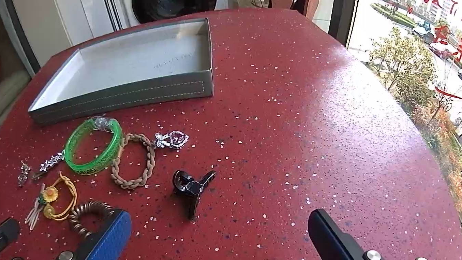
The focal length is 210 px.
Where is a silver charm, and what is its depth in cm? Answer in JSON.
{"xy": [176, 139], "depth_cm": 19.4}
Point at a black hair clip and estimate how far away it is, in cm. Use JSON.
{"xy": [185, 185], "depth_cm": 15.5}
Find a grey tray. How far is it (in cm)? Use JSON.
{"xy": [164, 62], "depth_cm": 29.4}
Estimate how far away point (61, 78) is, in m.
0.31
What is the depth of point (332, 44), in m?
0.33
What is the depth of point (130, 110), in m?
0.24
